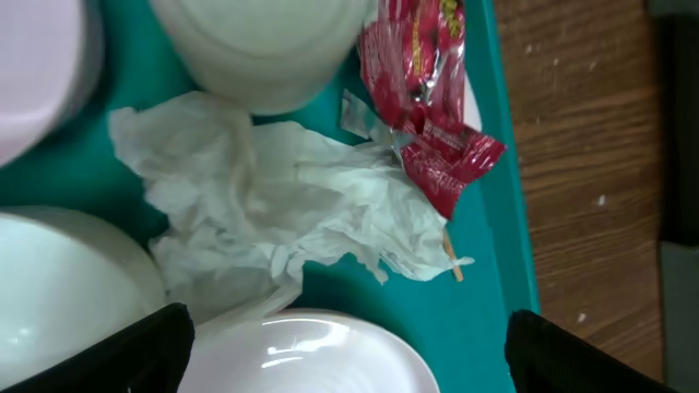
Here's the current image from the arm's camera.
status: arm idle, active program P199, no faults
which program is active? Program P199
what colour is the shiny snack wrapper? The wrapper is mostly red.
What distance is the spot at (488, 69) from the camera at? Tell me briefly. Looks like 17.9 cm.
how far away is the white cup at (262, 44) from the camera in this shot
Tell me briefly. 9.1 cm or so.
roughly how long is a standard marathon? About 42.2 km
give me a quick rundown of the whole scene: A tray on a wooden surface holds several white dishes, a crumpled napkin and a shiny snack wrapper. The napkin sits in the middle with the dishes around it. Two dark gripper fingers come in from the bottom corners.
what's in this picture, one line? A close view of a tray with used white dishes, a crumpled paper napkin and an empty-looking snack wrapper.
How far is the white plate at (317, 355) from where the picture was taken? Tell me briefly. 20.8 cm from the camera.
